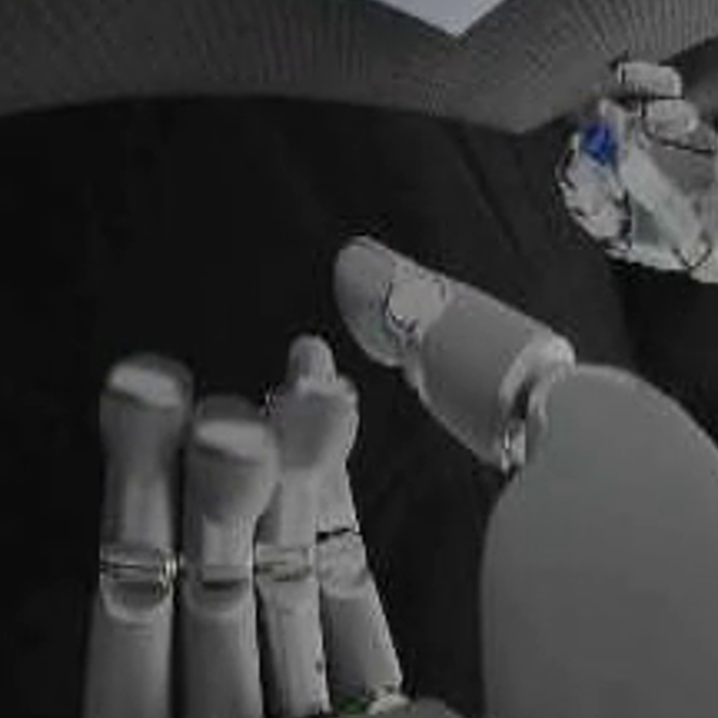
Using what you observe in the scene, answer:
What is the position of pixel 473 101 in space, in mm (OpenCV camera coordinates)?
(133, -256, 509)

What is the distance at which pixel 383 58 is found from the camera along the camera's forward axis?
33.5cm

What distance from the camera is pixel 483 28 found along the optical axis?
34.2 centimetres

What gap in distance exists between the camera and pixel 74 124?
21.9 centimetres

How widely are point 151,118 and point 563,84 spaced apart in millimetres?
544

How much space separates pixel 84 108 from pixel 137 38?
52mm

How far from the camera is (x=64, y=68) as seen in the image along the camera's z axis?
7.14 inches

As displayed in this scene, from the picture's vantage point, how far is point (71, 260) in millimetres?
217

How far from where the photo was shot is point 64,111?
213 mm

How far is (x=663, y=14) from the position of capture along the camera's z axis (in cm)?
39.1

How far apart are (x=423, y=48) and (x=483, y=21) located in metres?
0.053

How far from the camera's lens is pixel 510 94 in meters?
0.530

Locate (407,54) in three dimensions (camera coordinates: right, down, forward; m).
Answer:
(0.035, -0.202, 0.343)

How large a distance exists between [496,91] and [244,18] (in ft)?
1.240

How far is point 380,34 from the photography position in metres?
0.300

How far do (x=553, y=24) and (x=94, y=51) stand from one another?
15.24 inches

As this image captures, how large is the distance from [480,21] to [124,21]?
270 mm

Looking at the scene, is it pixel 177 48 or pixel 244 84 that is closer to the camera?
pixel 177 48

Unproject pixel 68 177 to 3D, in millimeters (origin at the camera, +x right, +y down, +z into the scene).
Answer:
(-160, -84, 216)
